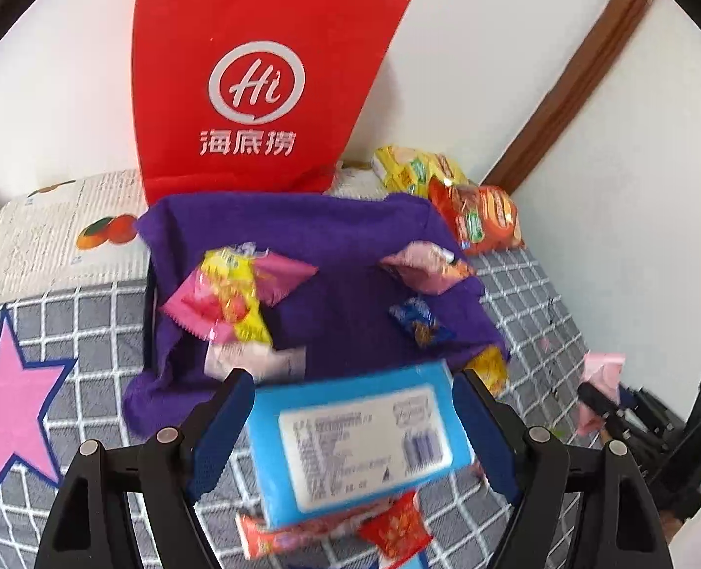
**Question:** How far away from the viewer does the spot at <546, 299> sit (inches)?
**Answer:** 17.3 in

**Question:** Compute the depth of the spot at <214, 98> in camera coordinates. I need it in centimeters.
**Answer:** 21.1 cm

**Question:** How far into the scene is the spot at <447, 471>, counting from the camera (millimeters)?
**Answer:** 180 mm

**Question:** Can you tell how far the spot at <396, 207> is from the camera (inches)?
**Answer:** 14.8 in

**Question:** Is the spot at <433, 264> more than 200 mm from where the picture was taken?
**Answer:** yes

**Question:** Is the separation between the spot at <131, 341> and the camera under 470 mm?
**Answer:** yes

